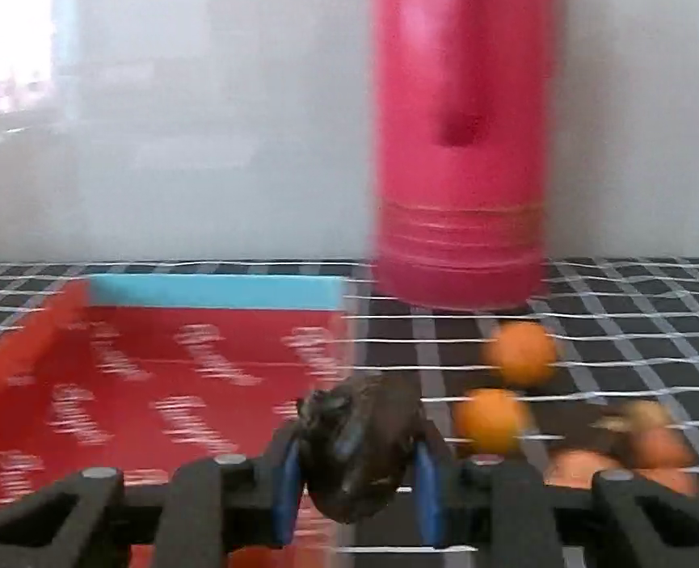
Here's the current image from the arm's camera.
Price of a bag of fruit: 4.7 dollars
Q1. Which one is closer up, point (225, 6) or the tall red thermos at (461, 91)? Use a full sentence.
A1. Looking at point (225, 6) and the tall red thermos at (461, 91), the camera sits closer to the tall red thermos at (461, 91).

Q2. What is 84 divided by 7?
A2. It is 12

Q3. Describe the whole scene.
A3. A gripper holds a dark, roundish object above a surface with a black and white grid pattern. An open red box is on the left, and a tall pinkish-red container stands at the back against a pale wall. Several small orange and brownish round items lie on the right.

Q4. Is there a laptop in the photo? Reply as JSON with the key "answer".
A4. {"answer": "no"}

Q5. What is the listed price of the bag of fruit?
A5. 4.7 dollars

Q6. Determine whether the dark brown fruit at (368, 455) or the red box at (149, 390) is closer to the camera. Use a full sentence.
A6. When the dark brown fruit at (368, 455) and the red box at (149, 390) are compared by distance to the camera, the closer is the dark brown fruit.

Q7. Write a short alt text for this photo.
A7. A gripper holding a dark object over a checked tabletop.

